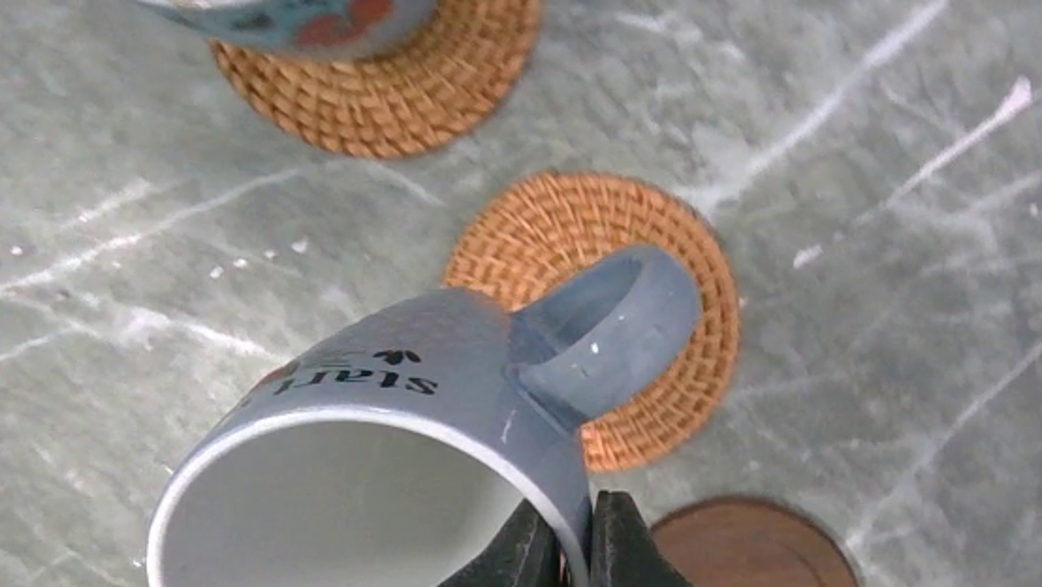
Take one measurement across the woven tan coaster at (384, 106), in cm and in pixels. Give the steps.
True size ~ 9.2 cm
Edges: (265, 116), (538, 18)
Size in pixels = sqrt((538 - 265)**2 + (116 - 18)**2) = 290 px
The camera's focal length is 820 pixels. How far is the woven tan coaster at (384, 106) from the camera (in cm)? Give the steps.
Distance from the camera = focal length * true size / size in pixels = 820 * 9.2 / 290 = 26.0 cm
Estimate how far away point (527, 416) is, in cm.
13.0
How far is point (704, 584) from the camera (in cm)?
28.0
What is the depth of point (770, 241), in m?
0.268
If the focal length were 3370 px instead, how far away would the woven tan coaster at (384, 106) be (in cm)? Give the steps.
Distance from the camera = focal length * true size / size in pixels = 3370 * 9.2 / 290 = 106.9 cm
